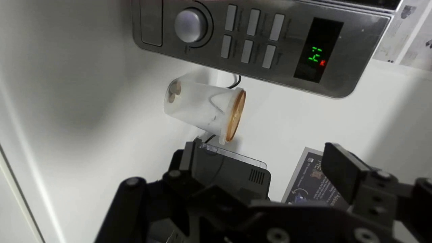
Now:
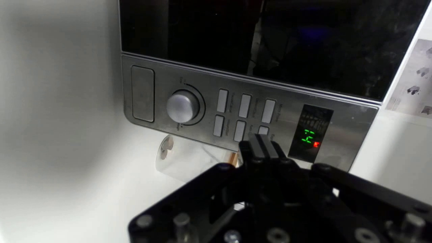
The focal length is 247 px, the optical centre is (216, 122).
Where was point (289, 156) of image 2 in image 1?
[294, 76]
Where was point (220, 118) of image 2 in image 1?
[228, 37]
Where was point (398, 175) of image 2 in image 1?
[405, 134]
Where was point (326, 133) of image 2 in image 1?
[334, 49]
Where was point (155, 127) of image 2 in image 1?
[163, 51]
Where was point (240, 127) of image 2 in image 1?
[248, 47]
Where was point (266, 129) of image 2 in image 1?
[273, 48]
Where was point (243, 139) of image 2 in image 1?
[250, 60]
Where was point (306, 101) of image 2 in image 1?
[317, 13]
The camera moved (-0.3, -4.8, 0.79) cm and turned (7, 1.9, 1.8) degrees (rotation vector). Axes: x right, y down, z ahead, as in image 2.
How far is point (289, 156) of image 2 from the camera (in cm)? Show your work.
Match in image 1: (294, 76)
Lens distortion: small
With the camera's turn undone = (294, 76) rotated by (-7, -1.9, -1.8) degrees = (283, 105)
Shift in y = 105 − 156 = -51 px
Pixels from centre = 105 − 122 = -17 px
Depth = (focal length × move down − pixels from centre × move ahead) ÷ shift = (247 × (-4.8) − (-17) × 0.79) ÷ (-51) = (-1185.6 − (-13.43)) ÷ (-51) = -1172.17 ÷ (-51) = 23.0 cm
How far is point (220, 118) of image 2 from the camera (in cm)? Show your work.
Match in image 1: (228, 37)
Lens distortion: small
With the camera's turn undone = (228, 37) rotated by (-7, -1.9, -1.8) degrees = (217, 69)
Shift in y = 69 − 118 = -49 px
Pixels from centre = 69 − 122 = -53 px
Depth = (focal length × move down − pixels from centre × move ahead) ÷ shift = (247 × (-4.8) − (-53) × 0.79) ÷ (-49) = (-1185.6 − (-41.87)) ÷ (-49) = -1143.73 ÷ (-49) = 23.3 cm
